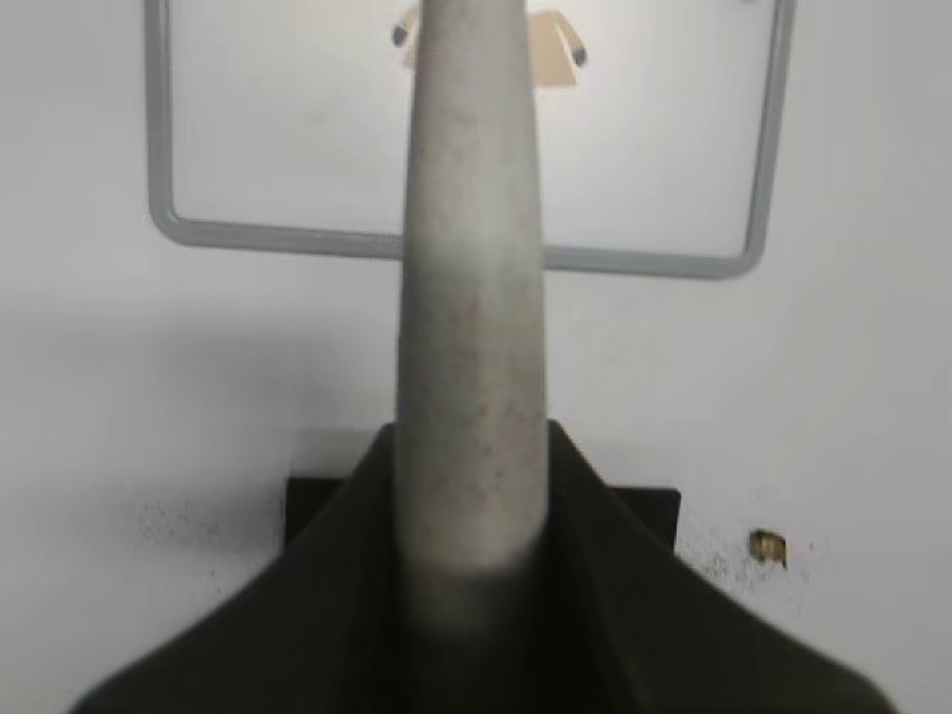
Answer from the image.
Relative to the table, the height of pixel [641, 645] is 8.6 inches.
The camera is 10.7 inches above the table.
